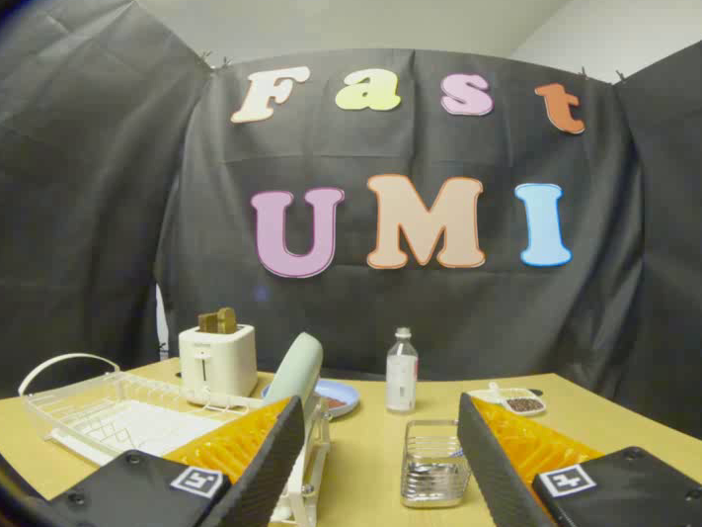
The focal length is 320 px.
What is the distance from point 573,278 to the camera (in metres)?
0.92

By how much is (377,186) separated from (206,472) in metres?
1.04

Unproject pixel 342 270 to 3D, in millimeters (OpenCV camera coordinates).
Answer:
(-29, 25, 1020)

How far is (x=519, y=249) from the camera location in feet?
3.24

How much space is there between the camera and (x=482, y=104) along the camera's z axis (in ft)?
3.44

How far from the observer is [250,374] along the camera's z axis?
2.172 feet

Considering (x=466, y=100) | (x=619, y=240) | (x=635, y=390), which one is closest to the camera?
(x=635, y=390)

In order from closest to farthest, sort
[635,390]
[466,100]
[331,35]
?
1. [635,390]
2. [466,100]
3. [331,35]

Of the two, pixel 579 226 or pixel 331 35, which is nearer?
pixel 579 226

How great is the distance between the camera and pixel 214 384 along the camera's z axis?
53.3cm

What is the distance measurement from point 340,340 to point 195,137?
0.97 metres

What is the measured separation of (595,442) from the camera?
35.7cm

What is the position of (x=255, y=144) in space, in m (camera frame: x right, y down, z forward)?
(-0.348, -0.477, 1.042)

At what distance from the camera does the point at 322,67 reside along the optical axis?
3.565ft

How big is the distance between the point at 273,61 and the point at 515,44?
1806mm

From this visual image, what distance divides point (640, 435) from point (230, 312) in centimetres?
90.5

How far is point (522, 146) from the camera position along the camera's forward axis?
3.340 feet

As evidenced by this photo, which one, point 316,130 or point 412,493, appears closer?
point 412,493

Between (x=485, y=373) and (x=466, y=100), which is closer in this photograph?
(x=485, y=373)

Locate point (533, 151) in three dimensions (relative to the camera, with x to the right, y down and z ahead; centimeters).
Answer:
(67.1, -49.6, 101.2)

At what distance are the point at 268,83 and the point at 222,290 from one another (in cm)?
91.5

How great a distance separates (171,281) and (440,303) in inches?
35.34

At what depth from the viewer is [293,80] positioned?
1072 millimetres
